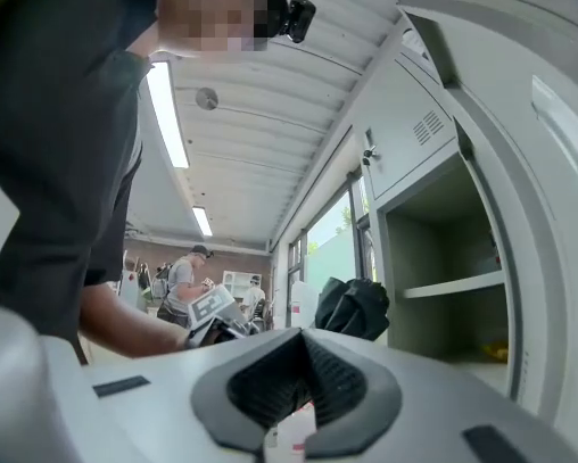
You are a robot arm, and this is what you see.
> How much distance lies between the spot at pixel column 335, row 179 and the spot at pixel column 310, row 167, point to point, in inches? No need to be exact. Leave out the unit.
16
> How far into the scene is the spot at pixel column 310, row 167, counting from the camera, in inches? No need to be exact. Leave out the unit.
94
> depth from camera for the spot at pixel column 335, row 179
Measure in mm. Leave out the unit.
2211
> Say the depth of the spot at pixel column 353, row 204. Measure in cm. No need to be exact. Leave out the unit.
181
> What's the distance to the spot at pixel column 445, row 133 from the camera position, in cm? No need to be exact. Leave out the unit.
24
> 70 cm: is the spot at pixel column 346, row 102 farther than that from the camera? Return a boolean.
True
